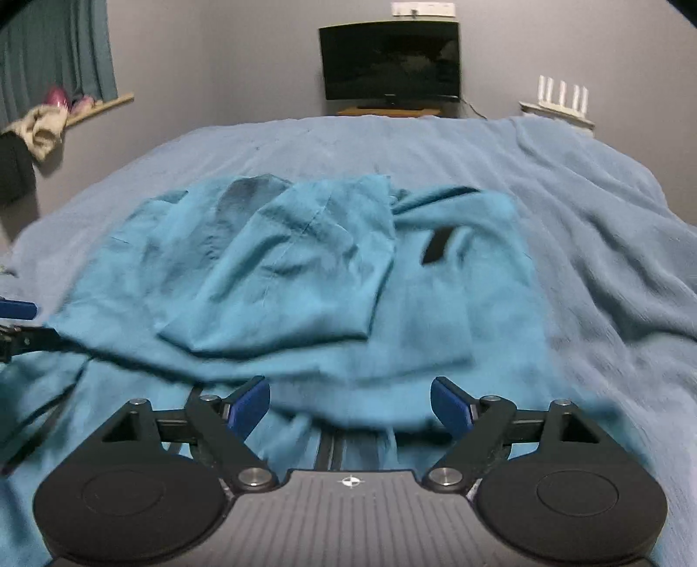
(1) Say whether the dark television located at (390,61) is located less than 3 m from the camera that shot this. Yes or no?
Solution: yes
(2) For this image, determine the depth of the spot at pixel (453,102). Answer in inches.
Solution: approximately 57 in
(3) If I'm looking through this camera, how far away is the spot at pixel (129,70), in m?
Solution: approximately 1.34 m
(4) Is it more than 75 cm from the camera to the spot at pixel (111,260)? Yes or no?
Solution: no
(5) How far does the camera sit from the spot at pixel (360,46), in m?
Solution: approximately 1.38 m
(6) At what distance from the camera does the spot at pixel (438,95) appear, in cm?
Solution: approximately 144 cm
